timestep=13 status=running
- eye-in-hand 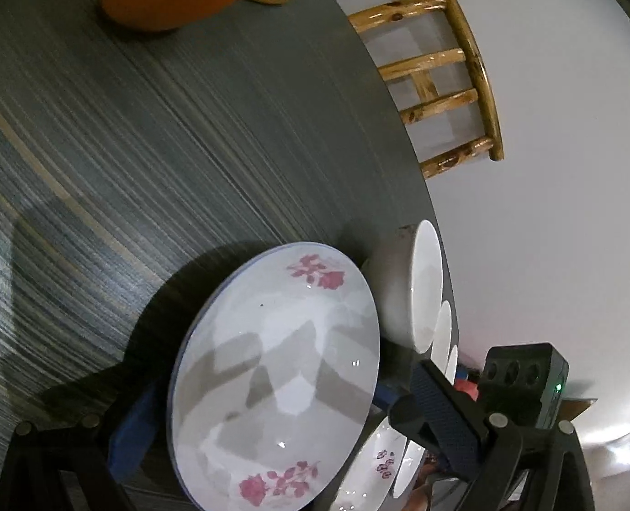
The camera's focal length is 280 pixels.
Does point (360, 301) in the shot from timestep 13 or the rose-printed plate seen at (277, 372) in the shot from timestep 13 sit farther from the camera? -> Point (360, 301) in the shot from timestep 13.
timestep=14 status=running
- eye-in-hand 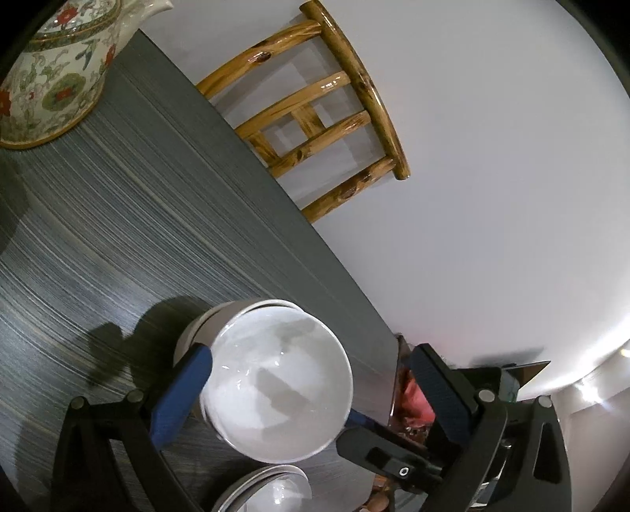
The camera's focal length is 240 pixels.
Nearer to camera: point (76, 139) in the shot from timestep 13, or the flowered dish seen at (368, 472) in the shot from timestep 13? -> Point (76, 139) in the shot from timestep 13.
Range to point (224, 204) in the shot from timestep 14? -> 26.1 cm.
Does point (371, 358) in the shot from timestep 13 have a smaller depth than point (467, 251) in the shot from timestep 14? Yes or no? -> Yes.
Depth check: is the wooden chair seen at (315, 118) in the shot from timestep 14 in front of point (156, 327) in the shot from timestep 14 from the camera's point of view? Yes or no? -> No.
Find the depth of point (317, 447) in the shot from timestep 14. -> 14.2 cm.
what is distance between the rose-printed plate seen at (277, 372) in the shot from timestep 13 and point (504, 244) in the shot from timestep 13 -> 78.6 cm.
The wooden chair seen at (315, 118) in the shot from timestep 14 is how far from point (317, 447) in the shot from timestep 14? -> 47.5 cm.
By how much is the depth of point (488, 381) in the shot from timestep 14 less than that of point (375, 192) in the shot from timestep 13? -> 14.6 cm.
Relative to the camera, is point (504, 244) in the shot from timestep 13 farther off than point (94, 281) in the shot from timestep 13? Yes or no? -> Yes.
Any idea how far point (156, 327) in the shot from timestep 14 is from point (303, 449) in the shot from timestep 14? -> 15.9 cm.
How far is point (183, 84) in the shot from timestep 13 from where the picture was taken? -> 11.5 cm.
